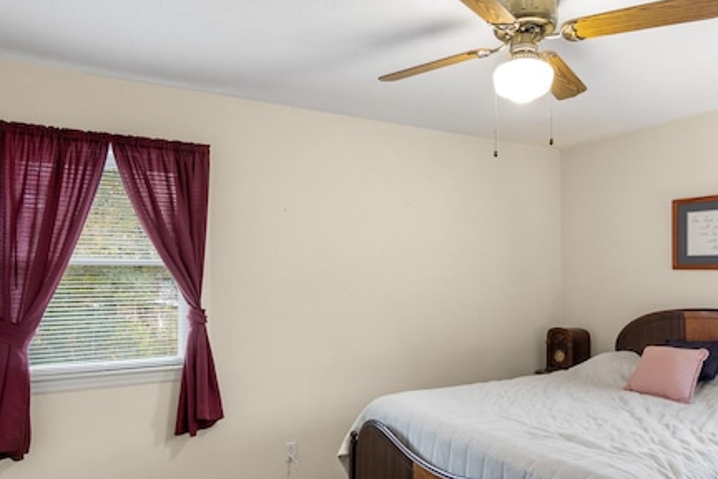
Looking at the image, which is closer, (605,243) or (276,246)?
(276,246)

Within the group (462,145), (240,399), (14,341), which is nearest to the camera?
(14,341)

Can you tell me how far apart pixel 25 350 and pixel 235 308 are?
1.05 m

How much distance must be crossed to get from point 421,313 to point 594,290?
1.46 metres

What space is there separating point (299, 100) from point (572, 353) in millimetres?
2654

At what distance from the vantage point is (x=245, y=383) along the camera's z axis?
132 inches

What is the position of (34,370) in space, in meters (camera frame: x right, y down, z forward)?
(-1.60, 0.65, 2.88)

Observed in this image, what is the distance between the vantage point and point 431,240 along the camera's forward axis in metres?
4.05

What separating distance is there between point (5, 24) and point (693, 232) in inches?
154

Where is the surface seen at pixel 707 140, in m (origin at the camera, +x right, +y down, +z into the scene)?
(2.26, -0.64, 3.62)

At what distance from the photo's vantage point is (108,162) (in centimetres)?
315

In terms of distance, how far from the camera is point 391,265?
3.88 m

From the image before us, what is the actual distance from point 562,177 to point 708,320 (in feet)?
5.53

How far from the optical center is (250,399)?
3.37 metres

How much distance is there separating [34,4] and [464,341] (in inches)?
124

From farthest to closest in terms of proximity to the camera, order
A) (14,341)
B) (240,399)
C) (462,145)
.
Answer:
(462,145), (240,399), (14,341)

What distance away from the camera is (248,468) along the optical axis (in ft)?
10.9

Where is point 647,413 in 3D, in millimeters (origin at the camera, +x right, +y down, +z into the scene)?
(1413, 850, 2649)

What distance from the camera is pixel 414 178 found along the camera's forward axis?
4.01 metres

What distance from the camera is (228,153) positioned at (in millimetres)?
3433

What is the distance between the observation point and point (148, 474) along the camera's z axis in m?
3.08

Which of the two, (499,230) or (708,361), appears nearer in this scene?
(708,361)
